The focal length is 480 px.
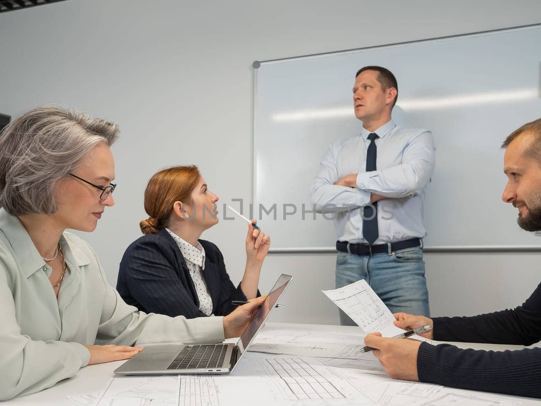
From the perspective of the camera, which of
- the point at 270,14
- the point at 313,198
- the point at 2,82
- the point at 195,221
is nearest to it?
the point at 195,221

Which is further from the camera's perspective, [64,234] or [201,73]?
[201,73]

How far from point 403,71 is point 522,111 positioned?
698mm

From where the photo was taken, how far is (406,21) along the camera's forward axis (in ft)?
9.48

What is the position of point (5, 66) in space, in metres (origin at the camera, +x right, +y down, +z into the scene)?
(-2.16, -1.11, 4.02)

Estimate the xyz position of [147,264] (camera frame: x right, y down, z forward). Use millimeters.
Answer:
(-430, 214, 1698)

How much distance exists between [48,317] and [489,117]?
244 centimetres

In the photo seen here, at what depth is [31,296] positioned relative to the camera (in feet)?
3.51

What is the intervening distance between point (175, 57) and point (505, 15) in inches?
85.0

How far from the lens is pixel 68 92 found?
382cm

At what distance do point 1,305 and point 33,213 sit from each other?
0.29 metres

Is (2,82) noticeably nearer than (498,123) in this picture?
No

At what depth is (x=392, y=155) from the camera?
2484 millimetres

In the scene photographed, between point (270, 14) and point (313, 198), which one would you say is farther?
point (270, 14)

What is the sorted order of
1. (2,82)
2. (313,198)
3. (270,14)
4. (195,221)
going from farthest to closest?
(2,82) → (270,14) → (313,198) → (195,221)

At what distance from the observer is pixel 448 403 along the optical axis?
0.79 meters

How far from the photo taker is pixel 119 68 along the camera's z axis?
3.66 metres

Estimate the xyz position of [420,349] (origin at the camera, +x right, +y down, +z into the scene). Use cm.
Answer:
(29, 28, 92)

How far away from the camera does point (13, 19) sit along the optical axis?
4025mm

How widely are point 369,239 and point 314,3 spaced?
1635 millimetres

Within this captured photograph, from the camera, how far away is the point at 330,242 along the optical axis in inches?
115

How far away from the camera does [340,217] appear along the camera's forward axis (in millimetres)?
2555

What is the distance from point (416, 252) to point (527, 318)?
40.7 inches
